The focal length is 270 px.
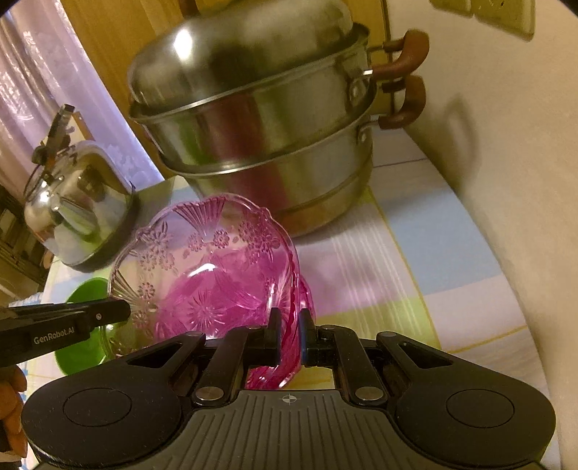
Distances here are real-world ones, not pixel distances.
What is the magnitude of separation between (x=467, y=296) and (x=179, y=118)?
34.7cm

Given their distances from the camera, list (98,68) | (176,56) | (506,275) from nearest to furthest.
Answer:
(176,56)
(506,275)
(98,68)

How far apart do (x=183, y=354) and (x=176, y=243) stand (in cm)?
15.6

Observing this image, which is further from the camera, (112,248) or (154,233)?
(112,248)

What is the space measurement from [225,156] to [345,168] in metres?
0.130

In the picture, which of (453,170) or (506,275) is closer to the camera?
(506,275)

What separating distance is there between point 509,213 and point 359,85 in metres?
0.224

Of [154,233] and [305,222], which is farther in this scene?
[305,222]

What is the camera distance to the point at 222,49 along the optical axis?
179mm

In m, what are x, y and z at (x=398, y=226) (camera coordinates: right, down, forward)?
(0.144, -0.012, 0.337)

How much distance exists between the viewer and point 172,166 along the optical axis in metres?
0.272

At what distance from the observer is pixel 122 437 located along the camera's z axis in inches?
1.34

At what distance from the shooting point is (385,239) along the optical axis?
331 mm

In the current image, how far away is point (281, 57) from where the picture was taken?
0.186m

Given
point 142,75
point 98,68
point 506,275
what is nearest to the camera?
point 142,75

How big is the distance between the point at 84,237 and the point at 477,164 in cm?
62.4

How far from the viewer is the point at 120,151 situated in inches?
51.12

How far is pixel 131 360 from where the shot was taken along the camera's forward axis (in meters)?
0.065

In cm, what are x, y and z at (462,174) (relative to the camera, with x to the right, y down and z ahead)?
(24.9, -8.9, 32.8)

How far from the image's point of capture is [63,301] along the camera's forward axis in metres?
0.410

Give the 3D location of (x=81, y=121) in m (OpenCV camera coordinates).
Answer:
(-1.109, -0.626, 1.047)

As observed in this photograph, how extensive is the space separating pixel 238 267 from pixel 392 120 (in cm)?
20.2

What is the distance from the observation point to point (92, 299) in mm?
325
